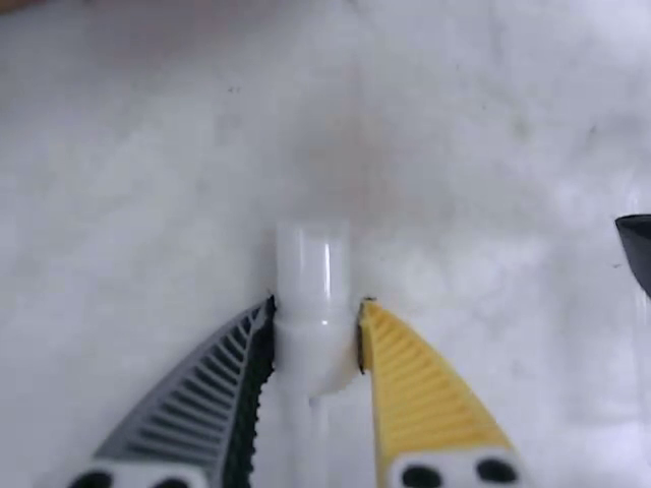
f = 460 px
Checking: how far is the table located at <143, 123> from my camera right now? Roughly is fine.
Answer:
Roughly 12 centimetres from the viewpoint.
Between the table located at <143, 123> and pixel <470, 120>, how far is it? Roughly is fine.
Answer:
Approximately 9 centimetres.
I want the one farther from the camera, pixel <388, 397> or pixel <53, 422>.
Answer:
Farther: pixel <53, 422>
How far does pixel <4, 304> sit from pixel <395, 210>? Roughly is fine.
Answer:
That's roughly 11 centimetres.
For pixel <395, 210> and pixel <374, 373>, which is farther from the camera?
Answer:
The more distant is pixel <395, 210>.
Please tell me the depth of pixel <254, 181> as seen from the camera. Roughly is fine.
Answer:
It's roughly 13 centimetres from the lens.
